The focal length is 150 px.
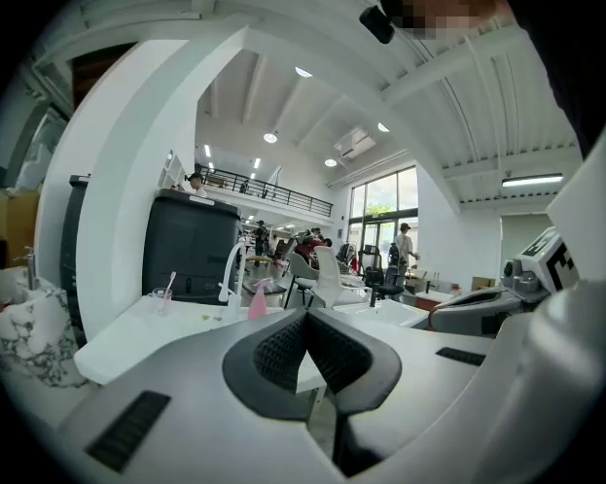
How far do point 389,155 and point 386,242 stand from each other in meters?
3.290

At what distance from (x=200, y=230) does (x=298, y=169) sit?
22.187 feet

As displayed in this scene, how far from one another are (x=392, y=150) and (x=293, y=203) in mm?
4648

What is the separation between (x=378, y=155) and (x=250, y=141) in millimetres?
5160

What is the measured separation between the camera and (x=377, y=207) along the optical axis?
5636 millimetres

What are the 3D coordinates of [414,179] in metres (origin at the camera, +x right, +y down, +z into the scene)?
(3.974, -2.227, 4.237)

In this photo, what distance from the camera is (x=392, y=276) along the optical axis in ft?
7.106

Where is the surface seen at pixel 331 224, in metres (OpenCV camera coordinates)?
(1.459, -0.934, 7.479)

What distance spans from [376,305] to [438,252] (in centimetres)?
388.5

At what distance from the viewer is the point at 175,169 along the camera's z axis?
1.631 m

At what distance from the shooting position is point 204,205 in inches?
26.20

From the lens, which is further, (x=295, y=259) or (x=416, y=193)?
(x=416, y=193)

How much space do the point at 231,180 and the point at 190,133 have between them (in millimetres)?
3684

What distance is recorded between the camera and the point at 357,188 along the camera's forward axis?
669.2cm

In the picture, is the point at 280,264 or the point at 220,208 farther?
the point at 280,264

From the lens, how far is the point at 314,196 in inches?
279.97

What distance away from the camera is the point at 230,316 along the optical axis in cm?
58.0

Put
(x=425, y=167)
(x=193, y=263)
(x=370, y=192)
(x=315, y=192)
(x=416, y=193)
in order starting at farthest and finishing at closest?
(x=315, y=192)
(x=370, y=192)
(x=416, y=193)
(x=425, y=167)
(x=193, y=263)

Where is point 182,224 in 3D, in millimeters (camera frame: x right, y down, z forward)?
(-626, -92, 636)

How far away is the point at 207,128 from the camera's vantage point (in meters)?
4.210

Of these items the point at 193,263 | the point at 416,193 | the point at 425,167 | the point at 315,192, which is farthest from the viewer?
the point at 315,192

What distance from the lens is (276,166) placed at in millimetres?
6134

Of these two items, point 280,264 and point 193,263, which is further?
point 280,264
